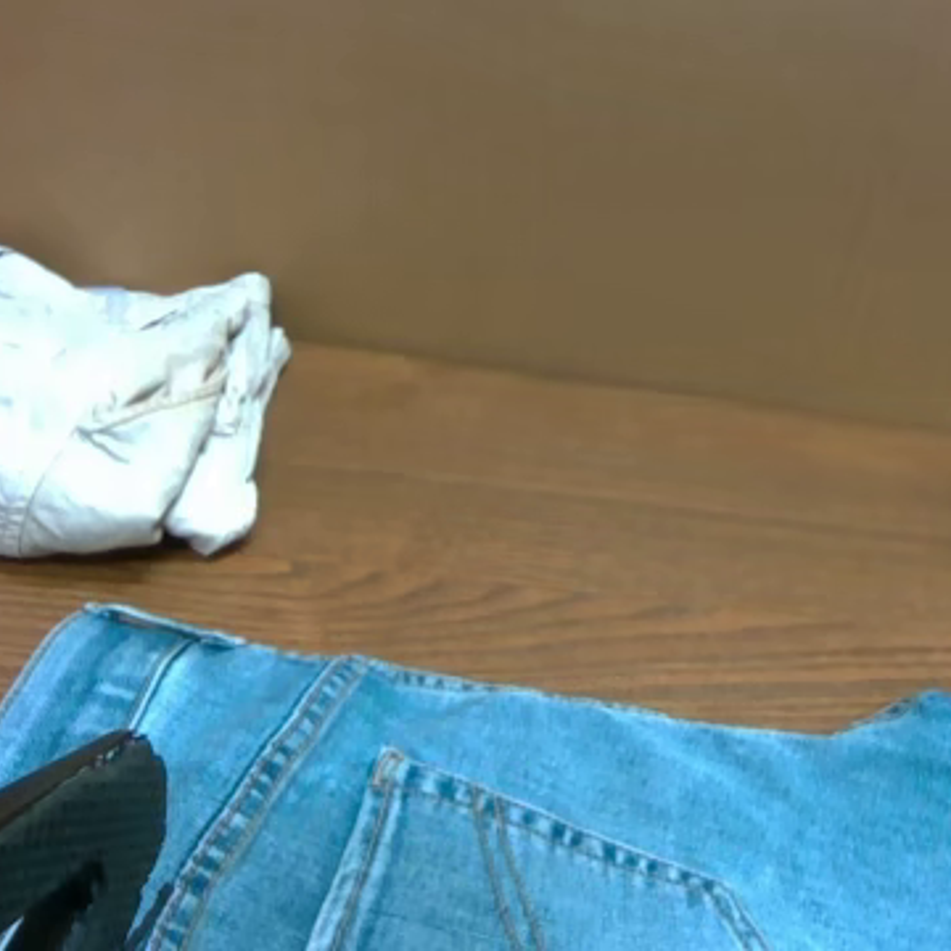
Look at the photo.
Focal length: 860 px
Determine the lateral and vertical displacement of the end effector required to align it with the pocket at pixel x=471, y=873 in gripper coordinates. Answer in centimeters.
3.2 to the left and 14.5 down
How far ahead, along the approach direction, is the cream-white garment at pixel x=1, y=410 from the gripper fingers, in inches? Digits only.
10.5
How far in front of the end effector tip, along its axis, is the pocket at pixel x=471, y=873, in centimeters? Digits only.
10.6
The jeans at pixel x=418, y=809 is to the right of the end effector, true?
No
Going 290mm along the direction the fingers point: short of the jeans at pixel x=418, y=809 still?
No
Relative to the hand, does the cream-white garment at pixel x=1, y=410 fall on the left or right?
left
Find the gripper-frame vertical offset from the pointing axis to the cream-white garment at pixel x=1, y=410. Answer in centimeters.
6.2 down
